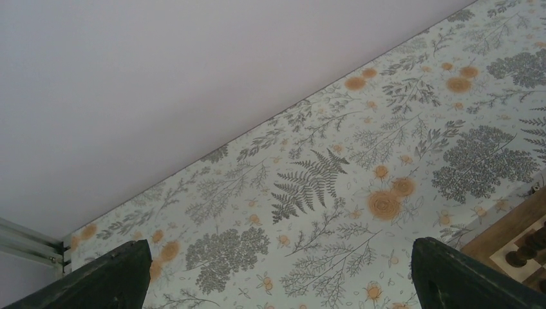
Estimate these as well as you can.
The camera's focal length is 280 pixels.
<question>I'm wondering how far pixel column 253, row 273 is from pixel column 28, row 94. Measure in cm. Format: JSON</question>
<answer>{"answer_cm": 37.6}</answer>
<question>Judging by depth only, is pixel column 253, row 273 nearer to the viewer than pixel column 470, row 25? Format: JSON</question>
<answer>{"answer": true}</answer>
<question>Is pixel column 365, row 100 more in the foreground than pixel column 353, row 199? Format: JSON</question>
<answer>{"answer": false}</answer>
<question>How far is pixel column 327, row 185 from where the picture was taken in cm? Format: JSON</question>
<answer>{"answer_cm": 43.8}</answer>
<question>Depth estimate for pixel column 28, row 94, please. Measure in cm. Format: JSON</question>
<answer>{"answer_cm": 35.4}</answer>
